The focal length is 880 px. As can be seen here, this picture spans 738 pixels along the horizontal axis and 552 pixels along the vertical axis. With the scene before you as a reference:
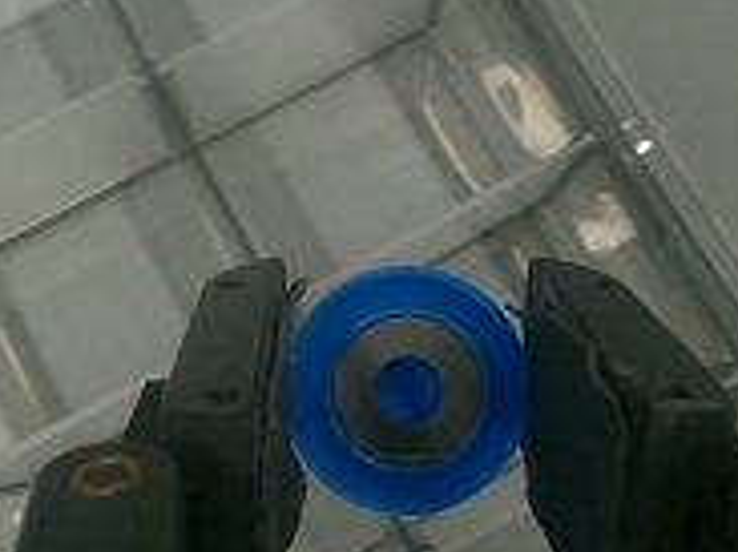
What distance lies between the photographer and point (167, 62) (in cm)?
15.4

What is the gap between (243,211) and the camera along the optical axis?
191mm

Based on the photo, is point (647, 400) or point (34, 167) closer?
point (647, 400)

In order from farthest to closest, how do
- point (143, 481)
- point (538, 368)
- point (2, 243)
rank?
point (2, 243), point (538, 368), point (143, 481)

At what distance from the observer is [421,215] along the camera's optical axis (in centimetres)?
19.4

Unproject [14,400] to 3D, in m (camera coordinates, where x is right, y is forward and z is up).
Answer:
(-0.075, 0.181, -0.026)

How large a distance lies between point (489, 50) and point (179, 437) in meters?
0.157

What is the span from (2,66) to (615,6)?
139 mm

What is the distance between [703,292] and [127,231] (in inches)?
4.59

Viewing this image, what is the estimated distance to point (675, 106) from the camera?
0.644ft

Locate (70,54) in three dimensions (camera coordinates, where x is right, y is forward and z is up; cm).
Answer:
(-6.8, 19.6, 5.1)

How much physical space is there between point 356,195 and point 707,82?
0.082 metres

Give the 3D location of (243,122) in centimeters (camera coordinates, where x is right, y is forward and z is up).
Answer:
(-2.8, 19.4, 3.4)

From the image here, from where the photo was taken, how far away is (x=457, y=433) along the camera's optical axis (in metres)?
0.095

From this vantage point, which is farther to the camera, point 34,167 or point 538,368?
point 34,167

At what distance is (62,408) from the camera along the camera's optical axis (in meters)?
0.182

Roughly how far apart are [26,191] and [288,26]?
0.200 feet

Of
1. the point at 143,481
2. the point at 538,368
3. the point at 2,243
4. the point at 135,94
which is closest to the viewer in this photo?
the point at 143,481

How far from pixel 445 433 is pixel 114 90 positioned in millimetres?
93

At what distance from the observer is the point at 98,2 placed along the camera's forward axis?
0.198m

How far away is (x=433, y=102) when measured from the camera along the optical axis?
0.198m

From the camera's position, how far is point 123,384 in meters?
0.183

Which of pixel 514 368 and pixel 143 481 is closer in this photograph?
pixel 143 481
